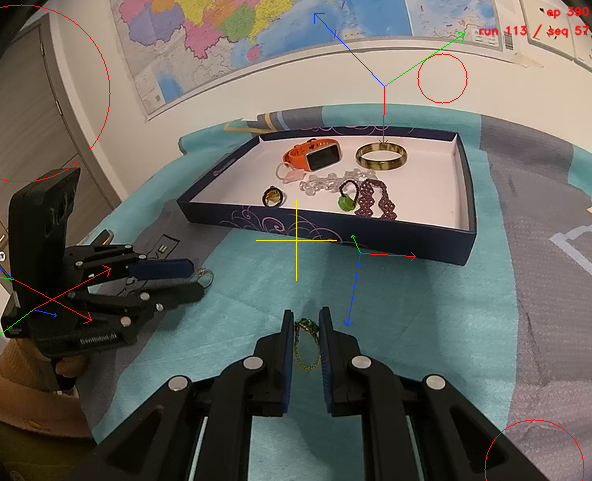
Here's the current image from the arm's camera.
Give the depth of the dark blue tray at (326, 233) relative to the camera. 18.3 centimetres
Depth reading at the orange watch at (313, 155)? 26.9 centimetres
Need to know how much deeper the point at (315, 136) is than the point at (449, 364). 22.7 centimetres
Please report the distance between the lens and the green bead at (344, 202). 20.7 centimetres
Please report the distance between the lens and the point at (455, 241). 12.9 centimetres
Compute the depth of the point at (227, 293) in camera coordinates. 18.2 centimetres
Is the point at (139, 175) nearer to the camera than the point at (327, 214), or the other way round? the point at (327, 214)
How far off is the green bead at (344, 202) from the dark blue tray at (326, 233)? 4.1 centimetres
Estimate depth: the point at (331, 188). 24.1 centimetres
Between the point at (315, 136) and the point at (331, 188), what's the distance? 13.0 centimetres
